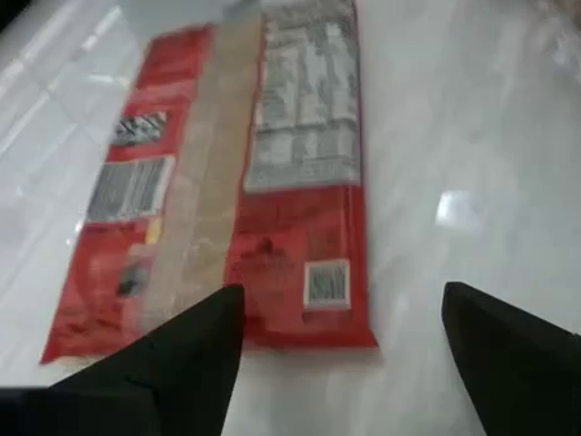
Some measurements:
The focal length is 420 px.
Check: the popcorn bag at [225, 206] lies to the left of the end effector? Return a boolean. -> True
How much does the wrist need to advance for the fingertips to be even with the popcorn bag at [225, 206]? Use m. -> About 0.033 metres.
